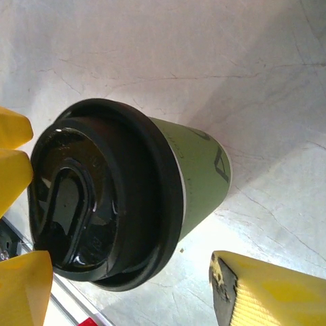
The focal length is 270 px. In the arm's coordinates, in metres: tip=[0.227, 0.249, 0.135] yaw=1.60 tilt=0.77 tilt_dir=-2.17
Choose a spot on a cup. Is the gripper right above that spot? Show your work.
Cup: pixel (197, 169)
Going straight down, the gripper lands at: (148, 254)
Gap right in the picture ≈ 0.002 m
Gap up in the picture ≈ 0.030 m
Picture right, in the arm's axes = (cos(yaw), sin(yaw)) = (cos(1.60), sin(1.60)) = (-0.029, 1.000)
Picture up, in the arm's axes = (-sin(yaw), cos(yaw)) = (-1.000, -0.029)
Move = gap right * picture right + gap up * picture up = 0.002 * (-0.029, 1.000) + 0.030 * (-1.000, -0.029) = (-0.030, 0.001) m
Target = tip + move = (0.227, 0.249) + (-0.030, 0.001) = (0.197, 0.250) m
Distance to move = sqrt((-0.030)^2 + 0.001^2) = 0.030 m
Lined up (within 0.02 m)? 0.030 >= 0.02, so no
